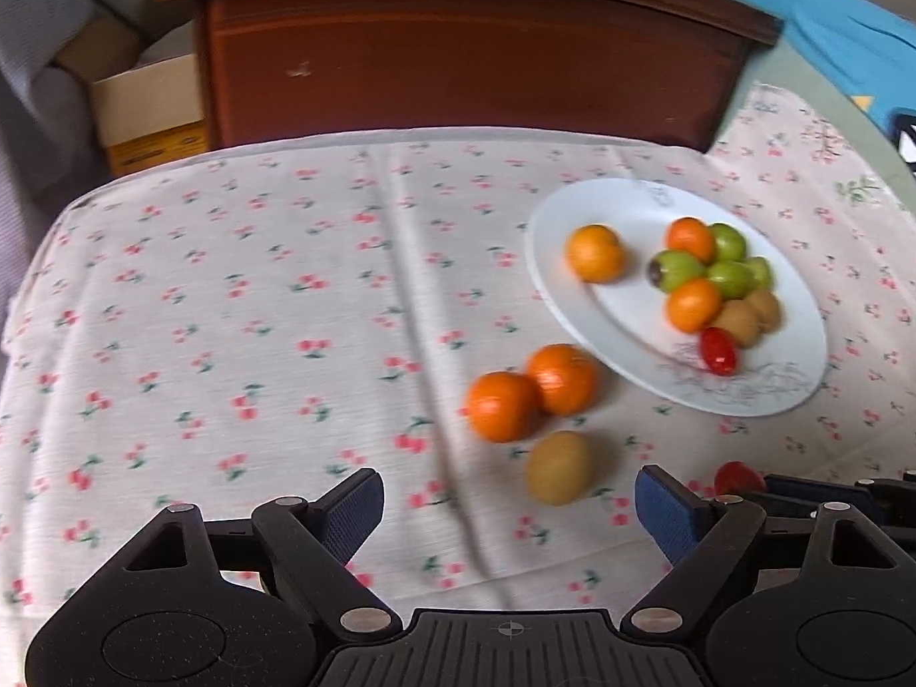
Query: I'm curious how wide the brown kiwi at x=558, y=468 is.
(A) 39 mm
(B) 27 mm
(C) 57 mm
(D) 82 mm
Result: (B) 27 mm
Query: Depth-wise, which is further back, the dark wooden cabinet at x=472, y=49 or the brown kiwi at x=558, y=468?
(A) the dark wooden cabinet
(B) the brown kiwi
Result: (A) the dark wooden cabinet
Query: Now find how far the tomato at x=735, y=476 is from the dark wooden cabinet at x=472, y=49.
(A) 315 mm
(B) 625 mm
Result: (A) 315 mm
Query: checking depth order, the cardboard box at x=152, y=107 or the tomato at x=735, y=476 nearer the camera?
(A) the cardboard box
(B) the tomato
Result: (B) the tomato
